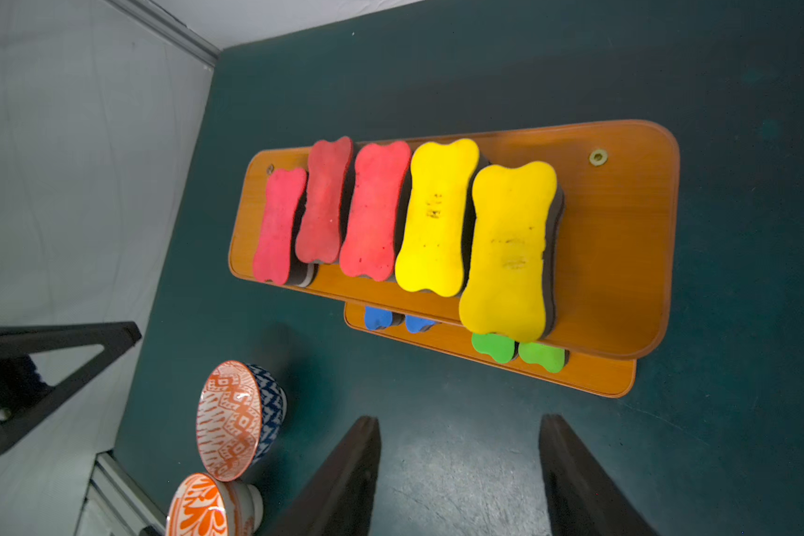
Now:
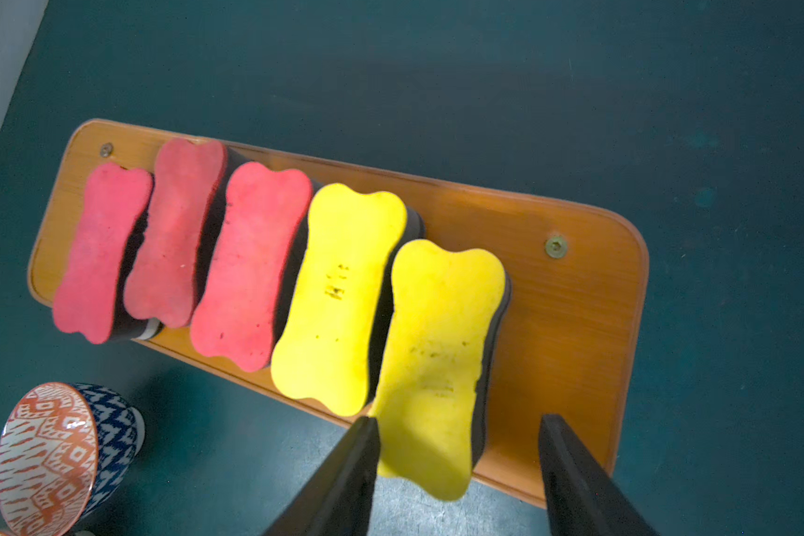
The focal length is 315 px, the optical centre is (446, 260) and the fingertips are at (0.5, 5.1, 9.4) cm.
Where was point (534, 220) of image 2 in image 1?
[577, 142]
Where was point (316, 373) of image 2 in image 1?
[426, 270]
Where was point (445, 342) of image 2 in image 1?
[516, 230]
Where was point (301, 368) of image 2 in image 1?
[415, 269]
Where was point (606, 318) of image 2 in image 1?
[646, 202]
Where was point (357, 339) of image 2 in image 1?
[452, 242]
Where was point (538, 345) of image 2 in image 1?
[592, 234]
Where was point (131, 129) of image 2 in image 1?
[284, 151]
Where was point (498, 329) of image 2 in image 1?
[559, 221]
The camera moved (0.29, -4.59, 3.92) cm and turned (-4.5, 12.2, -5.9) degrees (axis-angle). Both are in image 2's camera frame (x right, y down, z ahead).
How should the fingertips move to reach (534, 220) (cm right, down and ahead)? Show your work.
Same point in image 1: (577, 142)
Lens distortion: small, but non-square pixels can throw off triangulation
Depth by eye ≈ 11.7 cm
Right of the camera = (x - centre x) × depth / focal length = (534 - 446) × 11.7 / 315 = 3.3 cm
Down from the camera = (y - centre y) × depth / focal length = (220 - 260) × 11.7 / 315 = -1.5 cm
From the fingertips = (right, down, depth) - fingertips = (3.3, -1.5, 11.7) - (0.5, 5.1, 9.4) = (2.8, -6.6, 2.3) cm
Would closing now pinch that exact spot? no
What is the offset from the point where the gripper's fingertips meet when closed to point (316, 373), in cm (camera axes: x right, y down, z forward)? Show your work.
Same point in image 1: (426, 270)
Lens distortion: small
With the camera's turn undone = (426, 270) rotated by (4.5, -12.2, 5.9) degrees = (357, 239)
Shift in y = 239 - 373 = -134 px
Pixels from centre = 239 - 260 = -21 px
Depth = (focal length × move down - pixels from centre × move ahead) / shift = (315 × (-4.59) - (-21) × 3.92) / (-134) = (-1445.85 - (-82.32)) / (-134) = -1363.53 / (-134) = 10.2 cm
Right of the camera ≈ -4.3 cm
Down from the camera ≈ 3.4 cm
From the fingertips = (right, down, depth) - fingertips = (-4.3, 3.4, 10.2) - (0.5, 5.1, 9.4) = (-4.8, -1.7, 0.8) cm
Would closing now pinch that exact spot? maybe
